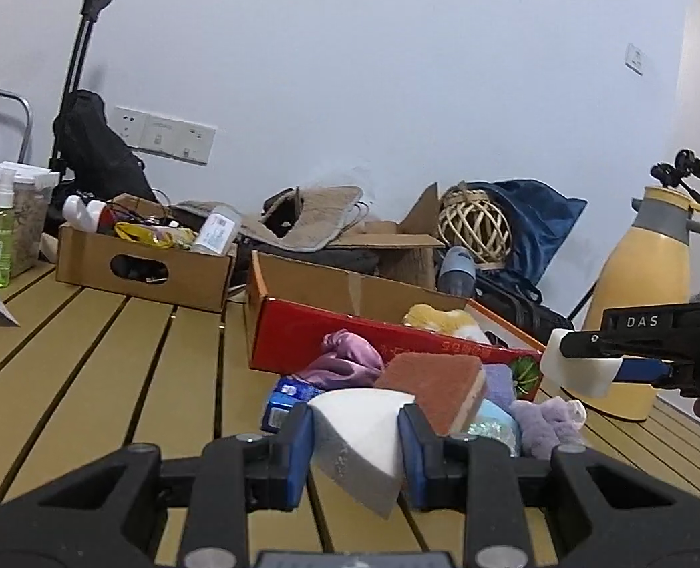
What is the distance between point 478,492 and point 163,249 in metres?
0.531

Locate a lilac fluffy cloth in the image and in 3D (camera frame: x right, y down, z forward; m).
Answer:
[547, 420], at (0.173, 0.119, 0.404)

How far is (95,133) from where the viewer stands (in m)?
0.834

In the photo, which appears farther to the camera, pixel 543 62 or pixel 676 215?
pixel 543 62

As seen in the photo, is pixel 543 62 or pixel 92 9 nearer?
pixel 92 9

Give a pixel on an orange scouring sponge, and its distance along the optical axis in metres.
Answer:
(433, 390), 0.325 metres

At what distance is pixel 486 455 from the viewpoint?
0.095 m

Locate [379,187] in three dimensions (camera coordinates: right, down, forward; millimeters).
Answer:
(71, -238, 1222)

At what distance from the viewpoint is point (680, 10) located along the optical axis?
133.0 centimetres

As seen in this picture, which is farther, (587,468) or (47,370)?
(47,370)

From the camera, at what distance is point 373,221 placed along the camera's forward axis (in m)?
1.156

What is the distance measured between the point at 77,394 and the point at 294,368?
0.682 feet

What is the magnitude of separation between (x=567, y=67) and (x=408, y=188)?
24.81 inches

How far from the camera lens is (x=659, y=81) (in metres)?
1.366

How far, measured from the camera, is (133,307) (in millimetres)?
523

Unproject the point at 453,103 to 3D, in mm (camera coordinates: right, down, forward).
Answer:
(267, -470, 1218)

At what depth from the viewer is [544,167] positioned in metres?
1.321

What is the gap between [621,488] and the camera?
0.078m

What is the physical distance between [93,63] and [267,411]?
1045 mm

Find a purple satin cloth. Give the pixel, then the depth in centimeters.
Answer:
(350,356), 39.9 centimeters
